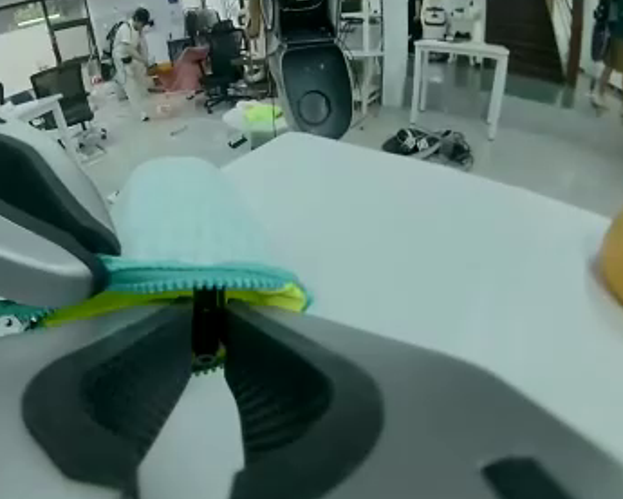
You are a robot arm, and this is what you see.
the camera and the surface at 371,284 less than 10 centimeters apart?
No.

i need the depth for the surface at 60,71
150.7 centimeters.

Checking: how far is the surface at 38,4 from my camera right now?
184.6 centimeters.

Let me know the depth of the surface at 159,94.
289.3 centimeters.

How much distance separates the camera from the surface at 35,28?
203.6 centimeters.

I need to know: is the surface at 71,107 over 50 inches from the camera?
Yes.

